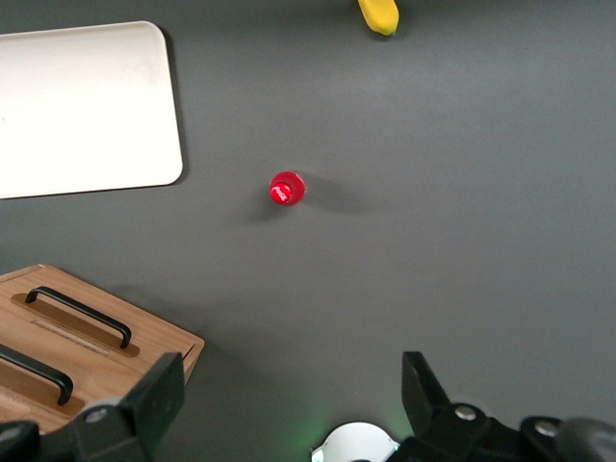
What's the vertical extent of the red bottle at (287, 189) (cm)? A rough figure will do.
14 centimetres
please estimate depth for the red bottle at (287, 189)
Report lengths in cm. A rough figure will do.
52 centimetres
